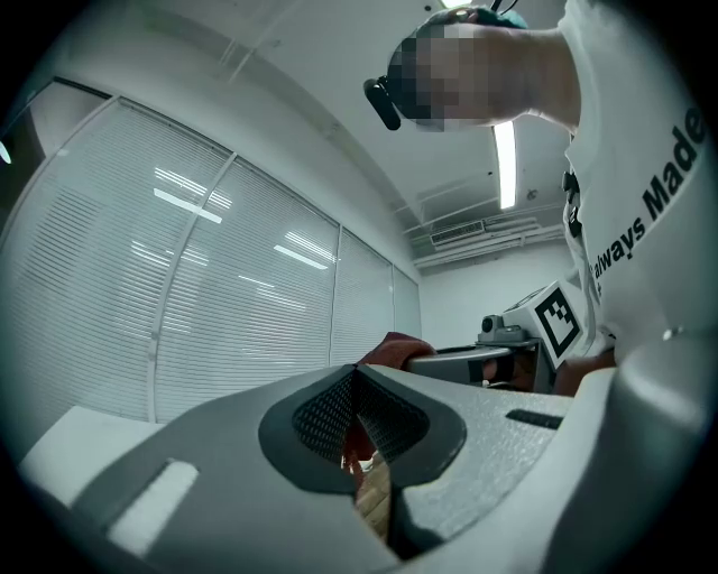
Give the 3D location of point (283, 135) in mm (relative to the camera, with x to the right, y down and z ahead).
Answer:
(-369, -730, 618)

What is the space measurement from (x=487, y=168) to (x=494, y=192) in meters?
0.444

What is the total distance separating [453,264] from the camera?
8.690ft

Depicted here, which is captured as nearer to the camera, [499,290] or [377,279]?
[377,279]

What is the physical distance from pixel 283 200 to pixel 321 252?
308 millimetres

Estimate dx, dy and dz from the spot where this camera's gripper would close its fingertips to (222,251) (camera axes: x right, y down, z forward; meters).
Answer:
(-0.463, -0.166, 0.359)

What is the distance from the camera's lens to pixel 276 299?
638mm

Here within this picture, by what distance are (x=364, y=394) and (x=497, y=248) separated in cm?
313.8

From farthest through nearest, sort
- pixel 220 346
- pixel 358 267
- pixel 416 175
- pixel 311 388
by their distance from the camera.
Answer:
pixel 416 175
pixel 358 267
pixel 220 346
pixel 311 388

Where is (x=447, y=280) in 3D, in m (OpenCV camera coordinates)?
(1.461, -0.075, 2.638)

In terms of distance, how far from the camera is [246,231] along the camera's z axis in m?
0.535

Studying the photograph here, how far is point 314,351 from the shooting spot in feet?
2.564

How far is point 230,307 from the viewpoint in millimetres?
493

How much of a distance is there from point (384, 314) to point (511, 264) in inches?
100.26

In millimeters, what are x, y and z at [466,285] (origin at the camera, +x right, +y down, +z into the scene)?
(1740, 0, 2497)

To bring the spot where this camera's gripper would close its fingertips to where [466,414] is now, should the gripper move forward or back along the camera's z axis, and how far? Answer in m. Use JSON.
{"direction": "back", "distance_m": 0.066}

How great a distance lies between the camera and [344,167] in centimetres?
100.6

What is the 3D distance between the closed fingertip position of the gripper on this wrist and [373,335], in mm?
1154

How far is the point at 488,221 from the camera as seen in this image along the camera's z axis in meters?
2.250

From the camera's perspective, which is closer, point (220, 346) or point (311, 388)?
point (311, 388)

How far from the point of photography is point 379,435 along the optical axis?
0.248 ft

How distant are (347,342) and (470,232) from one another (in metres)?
2.620

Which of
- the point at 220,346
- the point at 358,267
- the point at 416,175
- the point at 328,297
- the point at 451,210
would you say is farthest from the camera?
the point at 451,210

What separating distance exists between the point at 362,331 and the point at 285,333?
56.8 centimetres

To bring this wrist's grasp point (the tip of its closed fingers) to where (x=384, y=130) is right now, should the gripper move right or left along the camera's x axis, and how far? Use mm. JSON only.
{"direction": "right", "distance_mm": 237}

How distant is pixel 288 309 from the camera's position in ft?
2.240

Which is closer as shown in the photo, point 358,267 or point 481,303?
point 358,267
